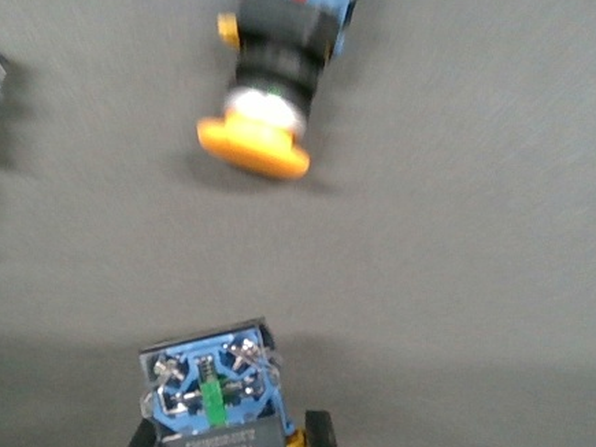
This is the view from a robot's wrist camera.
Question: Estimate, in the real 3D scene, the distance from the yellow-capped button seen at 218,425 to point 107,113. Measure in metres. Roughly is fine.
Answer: 0.12

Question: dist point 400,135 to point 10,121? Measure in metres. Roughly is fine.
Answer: 0.15

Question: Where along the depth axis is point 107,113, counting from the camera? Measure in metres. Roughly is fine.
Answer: 0.20

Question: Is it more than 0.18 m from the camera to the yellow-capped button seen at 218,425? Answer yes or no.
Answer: no

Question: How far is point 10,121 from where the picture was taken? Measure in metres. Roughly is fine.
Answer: 0.19

